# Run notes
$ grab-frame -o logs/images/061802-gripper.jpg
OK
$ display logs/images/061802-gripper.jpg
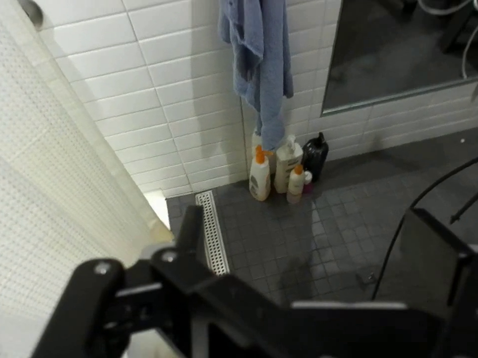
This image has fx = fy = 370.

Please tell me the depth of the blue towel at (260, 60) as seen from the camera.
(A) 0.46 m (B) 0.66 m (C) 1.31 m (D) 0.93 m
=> D
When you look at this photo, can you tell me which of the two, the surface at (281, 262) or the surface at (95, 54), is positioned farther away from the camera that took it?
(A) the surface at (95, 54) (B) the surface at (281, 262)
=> B
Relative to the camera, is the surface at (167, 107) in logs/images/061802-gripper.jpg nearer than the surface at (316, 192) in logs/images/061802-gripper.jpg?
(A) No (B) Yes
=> B
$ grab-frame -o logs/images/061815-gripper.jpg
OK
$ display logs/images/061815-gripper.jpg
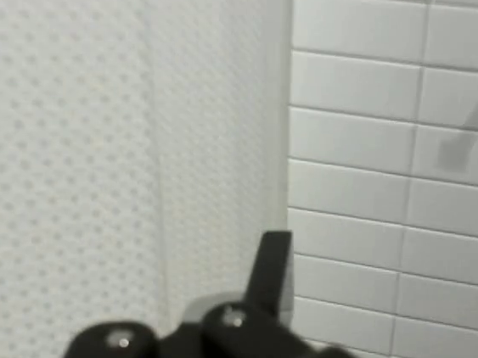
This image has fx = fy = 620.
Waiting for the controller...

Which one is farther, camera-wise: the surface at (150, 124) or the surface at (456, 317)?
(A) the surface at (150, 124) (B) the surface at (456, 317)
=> B
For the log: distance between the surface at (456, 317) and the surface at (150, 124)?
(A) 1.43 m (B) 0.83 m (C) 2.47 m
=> B
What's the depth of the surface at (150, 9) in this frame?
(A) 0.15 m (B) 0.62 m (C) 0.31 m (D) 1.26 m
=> C
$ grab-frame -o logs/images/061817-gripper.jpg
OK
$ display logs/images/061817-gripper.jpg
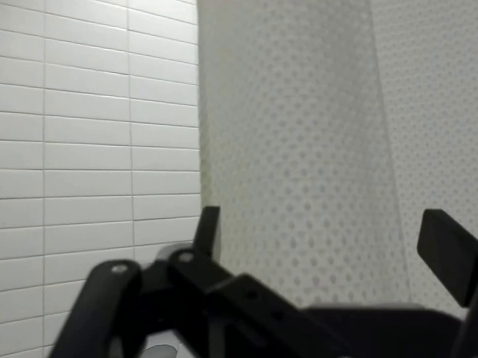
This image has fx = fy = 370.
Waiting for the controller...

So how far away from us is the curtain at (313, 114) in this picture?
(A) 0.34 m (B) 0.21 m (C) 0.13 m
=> B
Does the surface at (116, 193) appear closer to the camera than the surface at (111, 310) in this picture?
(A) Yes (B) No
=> B
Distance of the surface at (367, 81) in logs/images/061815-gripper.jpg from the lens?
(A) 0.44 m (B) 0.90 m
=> B
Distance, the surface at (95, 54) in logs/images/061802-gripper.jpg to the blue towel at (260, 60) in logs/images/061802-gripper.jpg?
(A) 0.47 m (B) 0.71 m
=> A
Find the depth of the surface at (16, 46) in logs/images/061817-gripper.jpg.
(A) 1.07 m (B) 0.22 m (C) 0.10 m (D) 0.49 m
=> A
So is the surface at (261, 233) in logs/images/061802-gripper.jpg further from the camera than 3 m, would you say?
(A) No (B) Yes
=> A
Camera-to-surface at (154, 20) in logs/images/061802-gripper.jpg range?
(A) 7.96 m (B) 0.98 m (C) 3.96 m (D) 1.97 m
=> B
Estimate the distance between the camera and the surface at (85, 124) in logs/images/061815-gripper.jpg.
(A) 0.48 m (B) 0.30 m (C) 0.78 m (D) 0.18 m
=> B
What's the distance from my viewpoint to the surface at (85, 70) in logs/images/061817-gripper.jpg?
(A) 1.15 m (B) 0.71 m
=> A
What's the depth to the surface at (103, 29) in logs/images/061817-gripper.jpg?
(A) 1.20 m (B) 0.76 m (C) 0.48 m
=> A
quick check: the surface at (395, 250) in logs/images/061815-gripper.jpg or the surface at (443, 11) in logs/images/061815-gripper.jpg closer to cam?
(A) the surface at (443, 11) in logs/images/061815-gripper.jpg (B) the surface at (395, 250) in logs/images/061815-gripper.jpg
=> A
